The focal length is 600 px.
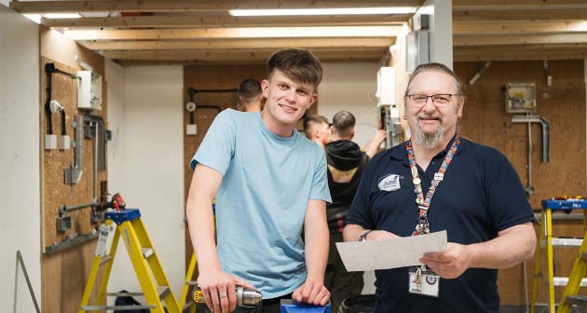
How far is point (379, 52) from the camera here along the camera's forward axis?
19.0ft

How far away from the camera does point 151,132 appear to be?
6367 millimetres

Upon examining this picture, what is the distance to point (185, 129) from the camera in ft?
20.8

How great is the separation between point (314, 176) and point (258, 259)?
34 cm

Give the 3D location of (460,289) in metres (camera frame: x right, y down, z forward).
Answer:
(0.49, 0.39, 1.76)

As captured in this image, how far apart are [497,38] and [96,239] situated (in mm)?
3910

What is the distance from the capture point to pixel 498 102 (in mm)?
6352

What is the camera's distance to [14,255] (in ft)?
12.3

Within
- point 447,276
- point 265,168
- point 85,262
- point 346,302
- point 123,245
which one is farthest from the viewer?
point 123,245

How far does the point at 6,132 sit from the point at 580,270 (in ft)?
13.1

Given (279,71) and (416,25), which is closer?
(279,71)

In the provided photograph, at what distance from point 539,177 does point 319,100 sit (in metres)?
2.46

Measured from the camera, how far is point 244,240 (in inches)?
75.3

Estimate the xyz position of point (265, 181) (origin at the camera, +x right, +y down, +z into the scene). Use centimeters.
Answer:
(-9, 8, 193)

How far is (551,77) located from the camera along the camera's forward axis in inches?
249

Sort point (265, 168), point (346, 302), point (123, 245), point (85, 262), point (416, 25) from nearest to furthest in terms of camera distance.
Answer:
point (265, 168)
point (346, 302)
point (416, 25)
point (85, 262)
point (123, 245)

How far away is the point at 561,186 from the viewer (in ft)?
20.6

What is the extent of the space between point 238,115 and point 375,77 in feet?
14.8

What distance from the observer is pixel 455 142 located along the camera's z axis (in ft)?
6.12

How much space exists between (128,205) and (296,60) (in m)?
4.82

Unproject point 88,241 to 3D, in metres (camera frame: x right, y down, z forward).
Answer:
(-1.73, 0.72, 5.07)

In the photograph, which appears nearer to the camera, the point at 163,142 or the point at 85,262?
the point at 85,262

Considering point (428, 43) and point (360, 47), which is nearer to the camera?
point (428, 43)
